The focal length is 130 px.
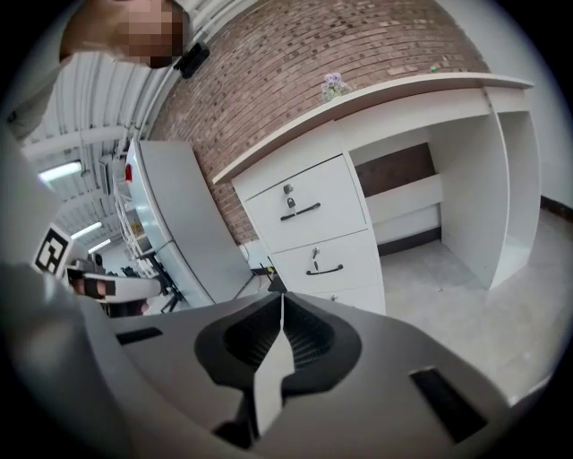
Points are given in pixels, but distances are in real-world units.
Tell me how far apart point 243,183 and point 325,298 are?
46.4 centimetres

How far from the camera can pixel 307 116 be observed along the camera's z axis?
212 millimetres

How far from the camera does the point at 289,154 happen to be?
30.6 centimetres

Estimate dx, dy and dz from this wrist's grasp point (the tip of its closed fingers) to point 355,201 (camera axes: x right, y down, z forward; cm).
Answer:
(17.4, -11.4, 18.9)

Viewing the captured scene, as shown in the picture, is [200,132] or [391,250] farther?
[200,132]

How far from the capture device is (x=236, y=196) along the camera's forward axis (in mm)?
1123

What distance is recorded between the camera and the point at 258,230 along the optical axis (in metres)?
0.426

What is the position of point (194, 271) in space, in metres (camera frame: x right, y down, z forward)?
(-0.647, 0.316, 0.852)

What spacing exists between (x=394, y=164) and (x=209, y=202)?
1.370 m

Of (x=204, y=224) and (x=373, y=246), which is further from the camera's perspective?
(x=204, y=224)

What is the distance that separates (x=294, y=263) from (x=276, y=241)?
0.294 ft

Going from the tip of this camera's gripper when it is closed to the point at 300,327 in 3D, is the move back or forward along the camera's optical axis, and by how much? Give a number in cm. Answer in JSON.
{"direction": "back", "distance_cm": 3.0}

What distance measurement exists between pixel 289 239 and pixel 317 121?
30.5cm

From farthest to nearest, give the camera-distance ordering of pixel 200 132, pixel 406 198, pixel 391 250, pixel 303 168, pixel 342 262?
pixel 200 132
pixel 391 250
pixel 406 198
pixel 342 262
pixel 303 168

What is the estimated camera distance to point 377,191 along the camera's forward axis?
647 mm

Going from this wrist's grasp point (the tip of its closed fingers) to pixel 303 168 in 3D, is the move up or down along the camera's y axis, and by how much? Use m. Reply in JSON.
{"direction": "up", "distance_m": 0.193}

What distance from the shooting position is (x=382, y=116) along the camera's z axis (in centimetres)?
21.1

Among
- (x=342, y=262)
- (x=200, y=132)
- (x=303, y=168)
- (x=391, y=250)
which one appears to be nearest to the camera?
(x=303, y=168)

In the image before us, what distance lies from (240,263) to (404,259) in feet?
4.255

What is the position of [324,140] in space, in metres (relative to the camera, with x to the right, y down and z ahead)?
(0.089, -0.195, 0.269)

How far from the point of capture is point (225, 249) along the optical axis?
1.143 metres

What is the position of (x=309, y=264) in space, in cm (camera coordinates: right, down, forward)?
(7.5, 11.5, 40.4)

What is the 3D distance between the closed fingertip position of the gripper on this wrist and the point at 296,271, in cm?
34.0

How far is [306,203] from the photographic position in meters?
0.339

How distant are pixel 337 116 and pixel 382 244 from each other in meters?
0.819

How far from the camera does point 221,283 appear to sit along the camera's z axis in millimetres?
1010

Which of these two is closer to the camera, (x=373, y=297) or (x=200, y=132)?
(x=373, y=297)
